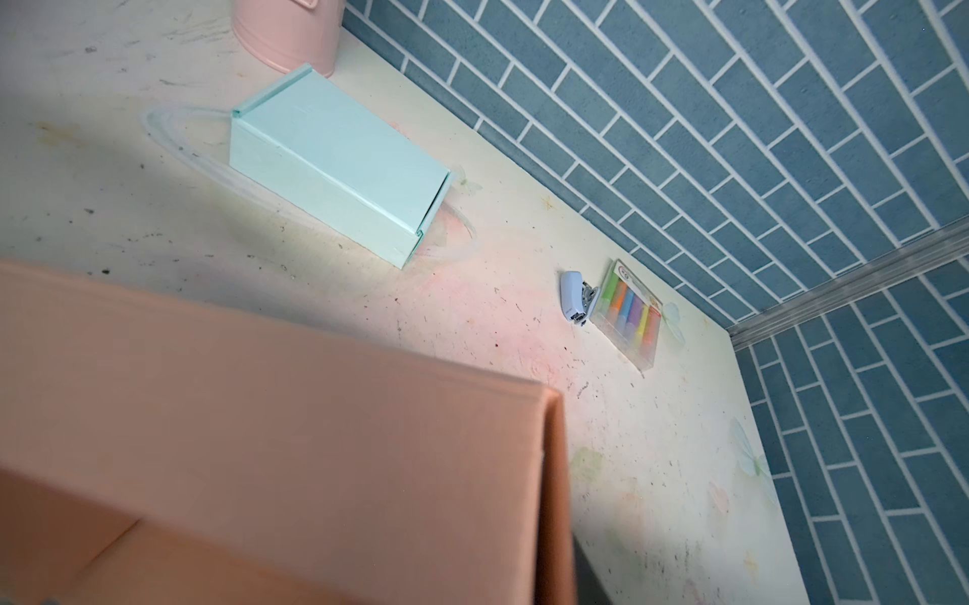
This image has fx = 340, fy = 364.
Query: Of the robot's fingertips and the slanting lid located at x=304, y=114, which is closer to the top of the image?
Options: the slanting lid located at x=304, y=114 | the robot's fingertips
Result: the slanting lid located at x=304, y=114
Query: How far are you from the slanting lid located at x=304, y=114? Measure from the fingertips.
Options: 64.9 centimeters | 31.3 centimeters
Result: 31.3 centimeters
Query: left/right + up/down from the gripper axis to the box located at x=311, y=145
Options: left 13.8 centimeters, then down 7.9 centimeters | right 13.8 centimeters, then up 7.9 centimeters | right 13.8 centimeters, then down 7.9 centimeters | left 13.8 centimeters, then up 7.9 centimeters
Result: left 13.8 centimeters, then up 7.9 centimeters
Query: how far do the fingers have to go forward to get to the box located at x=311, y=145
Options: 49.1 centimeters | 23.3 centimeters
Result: 23.3 centimeters
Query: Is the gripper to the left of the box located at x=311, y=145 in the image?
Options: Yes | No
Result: No
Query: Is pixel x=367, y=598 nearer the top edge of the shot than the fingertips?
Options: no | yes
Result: no
